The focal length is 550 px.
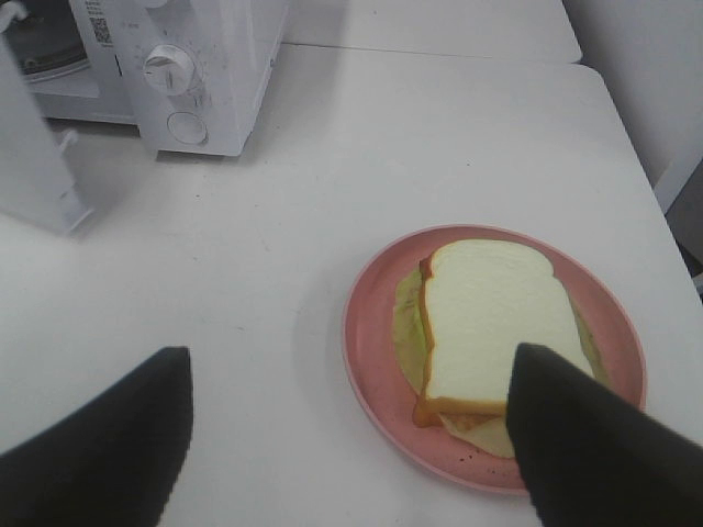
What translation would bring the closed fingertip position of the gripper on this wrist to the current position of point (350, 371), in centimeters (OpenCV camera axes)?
(0.0, 5.5, 24.3)

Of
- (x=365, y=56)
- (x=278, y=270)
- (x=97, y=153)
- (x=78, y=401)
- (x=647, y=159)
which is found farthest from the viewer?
(x=365, y=56)

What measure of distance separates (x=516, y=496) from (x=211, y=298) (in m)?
0.255

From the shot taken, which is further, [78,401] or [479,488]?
[78,401]

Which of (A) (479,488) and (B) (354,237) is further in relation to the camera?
(B) (354,237)

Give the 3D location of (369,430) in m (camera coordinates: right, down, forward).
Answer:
(0.012, 0.124, 0.361)

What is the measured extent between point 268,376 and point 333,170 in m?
0.228

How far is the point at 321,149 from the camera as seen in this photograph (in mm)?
560

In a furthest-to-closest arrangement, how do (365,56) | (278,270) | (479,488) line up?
1. (365,56)
2. (278,270)
3. (479,488)

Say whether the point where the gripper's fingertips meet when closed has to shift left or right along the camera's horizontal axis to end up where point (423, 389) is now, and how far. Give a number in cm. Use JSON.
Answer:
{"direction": "right", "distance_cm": 4.4}

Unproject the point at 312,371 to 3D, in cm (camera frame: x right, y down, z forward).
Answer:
(-2.7, 9.2, 38.9)

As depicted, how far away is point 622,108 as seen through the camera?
2.188 ft

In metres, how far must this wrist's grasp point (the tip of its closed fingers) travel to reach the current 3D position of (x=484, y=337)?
0.248

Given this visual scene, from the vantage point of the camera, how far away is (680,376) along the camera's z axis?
40.0 centimetres

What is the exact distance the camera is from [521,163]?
1.826ft

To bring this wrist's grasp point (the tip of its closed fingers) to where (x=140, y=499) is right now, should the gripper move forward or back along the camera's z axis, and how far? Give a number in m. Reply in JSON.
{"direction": "back", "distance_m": 0.028}

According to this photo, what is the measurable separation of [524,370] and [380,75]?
1.938 ft

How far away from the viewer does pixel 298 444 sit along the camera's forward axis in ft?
1.162

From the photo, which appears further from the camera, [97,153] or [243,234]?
[97,153]

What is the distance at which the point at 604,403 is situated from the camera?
9.1cm

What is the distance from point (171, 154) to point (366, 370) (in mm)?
305

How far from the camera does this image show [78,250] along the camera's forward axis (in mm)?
456

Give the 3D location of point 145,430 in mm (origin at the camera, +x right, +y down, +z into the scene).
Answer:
(-35, 32, 94)

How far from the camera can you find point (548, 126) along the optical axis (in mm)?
600

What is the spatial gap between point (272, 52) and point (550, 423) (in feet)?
1.945

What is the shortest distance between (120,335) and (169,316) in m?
0.036

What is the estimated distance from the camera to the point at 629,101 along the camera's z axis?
2.136 feet
